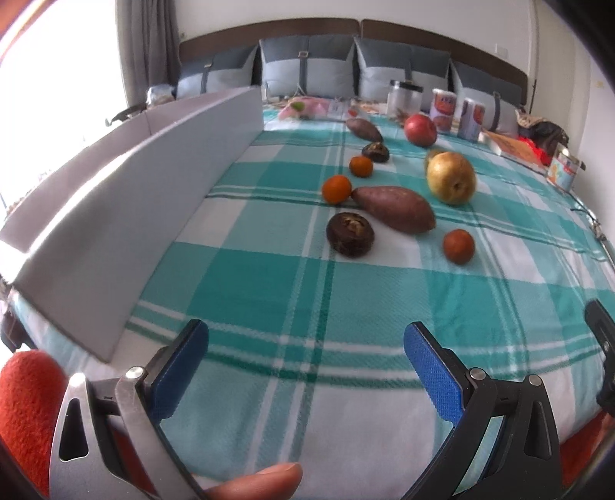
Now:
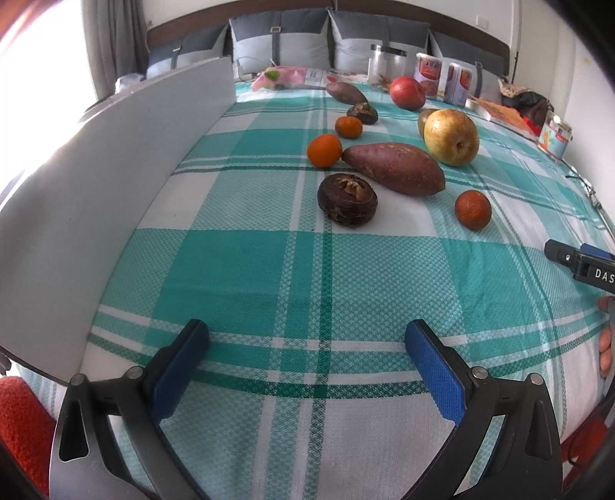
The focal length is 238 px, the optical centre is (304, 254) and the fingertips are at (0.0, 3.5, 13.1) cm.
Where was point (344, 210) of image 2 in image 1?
[345, 243]
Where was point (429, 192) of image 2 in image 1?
[420, 230]
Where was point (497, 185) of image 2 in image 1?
[491, 222]
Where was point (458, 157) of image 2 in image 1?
[456, 196]
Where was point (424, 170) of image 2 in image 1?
[416, 211]
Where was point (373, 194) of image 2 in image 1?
[370, 231]
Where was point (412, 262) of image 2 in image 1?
[396, 288]
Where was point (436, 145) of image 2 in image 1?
[434, 186]
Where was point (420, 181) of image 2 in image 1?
[412, 220]
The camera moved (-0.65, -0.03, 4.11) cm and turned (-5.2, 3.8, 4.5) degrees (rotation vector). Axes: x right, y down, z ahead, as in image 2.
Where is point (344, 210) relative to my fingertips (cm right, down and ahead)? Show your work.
Match in image 1: (345, 243)
Lens distortion: small
With the camera's turn undone = (345, 243) rotated by (5.2, -3.8, -4.5) degrees = (327, 219)
Disparity in x = 327 - 344 = -17 px
Pixels from centre = 327 - 304 = 23 px
Depth = (focal length * move right - pixels from centre * move ahead) / disparity = (238 * (-0.65) - 23 * 4.11) / (-17) = (-154.7 - 94.53) / (-17) = -249.23 / (-17) = 14.7 cm
Right of the camera = (x - centre x) * depth / focal length = (344 - 304) * 14.7 / 238 = 2.5 cm
Down from the camera = (y - centre y) * depth / focal length = (210 - 254) * 14.7 / 238 = -2.7 cm
Offset = (right, down, depth) - fingertips = (2.5, -2.7, 14.7) - (0.0, 3.5, 13.1) = (2.5, -6.2, 1.6) cm
Between the fingers? no
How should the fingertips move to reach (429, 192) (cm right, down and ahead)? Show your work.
Match in image 1: (420, 230)
Lens distortion: too large to triangulate
Estimated depth ~ 16.4 cm
Right of the camera ~ 9.8 cm
Down from the camera ~ -4.8 cm
Offset = (right, down, depth) - fingertips = (9.8, -4.8, 16.4) - (0.0, 3.5, 13.1) = (9.8, -8.3, 3.3) cm
Between the fingers? no
